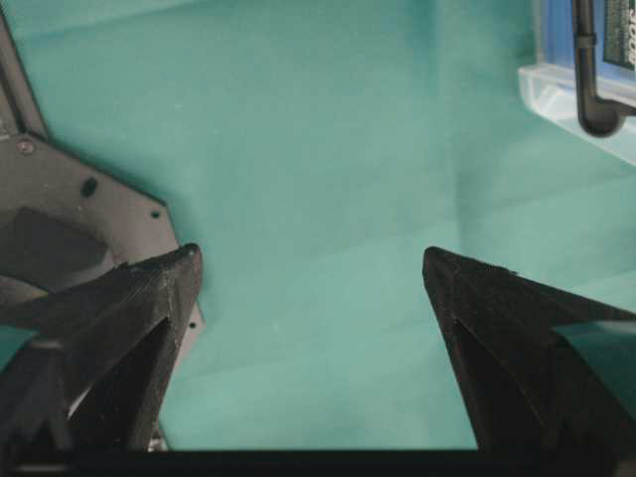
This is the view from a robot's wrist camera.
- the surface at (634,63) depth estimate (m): 0.286
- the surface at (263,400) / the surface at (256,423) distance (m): 0.021
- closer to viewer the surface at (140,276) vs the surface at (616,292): surface at (140,276)
